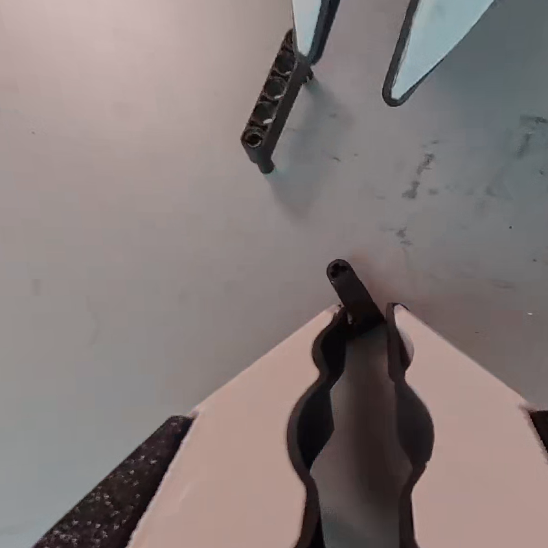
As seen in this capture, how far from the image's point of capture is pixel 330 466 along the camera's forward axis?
0.473 feet

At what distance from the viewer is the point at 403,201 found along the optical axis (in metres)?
0.163

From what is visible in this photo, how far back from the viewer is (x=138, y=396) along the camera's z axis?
163mm

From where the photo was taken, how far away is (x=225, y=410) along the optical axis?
0.319 ft

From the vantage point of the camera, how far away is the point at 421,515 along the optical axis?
0.068 m

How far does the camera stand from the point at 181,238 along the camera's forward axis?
0.175 m

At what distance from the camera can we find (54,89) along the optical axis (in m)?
0.198

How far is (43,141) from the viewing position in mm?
193

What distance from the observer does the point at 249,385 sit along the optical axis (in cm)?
10.4
